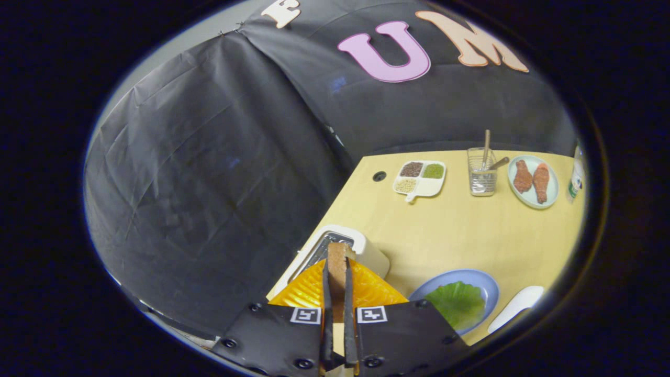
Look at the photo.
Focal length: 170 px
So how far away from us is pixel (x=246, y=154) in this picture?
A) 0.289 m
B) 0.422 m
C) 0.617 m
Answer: C) 0.617 m
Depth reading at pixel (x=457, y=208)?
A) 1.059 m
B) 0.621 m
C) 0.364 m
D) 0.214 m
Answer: C) 0.364 m
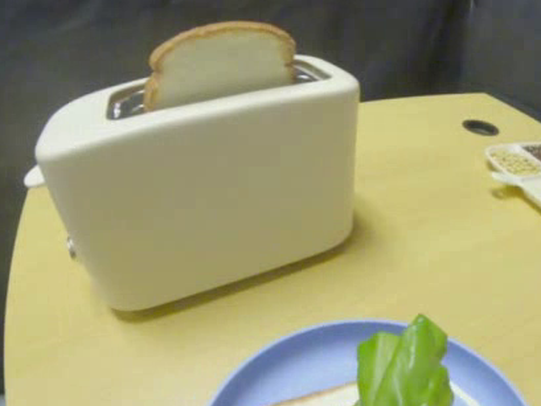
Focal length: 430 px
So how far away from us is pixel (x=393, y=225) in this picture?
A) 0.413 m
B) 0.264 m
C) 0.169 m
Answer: A) 0.413 m
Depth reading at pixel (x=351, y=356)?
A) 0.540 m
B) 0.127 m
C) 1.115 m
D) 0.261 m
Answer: D) 0.261 m
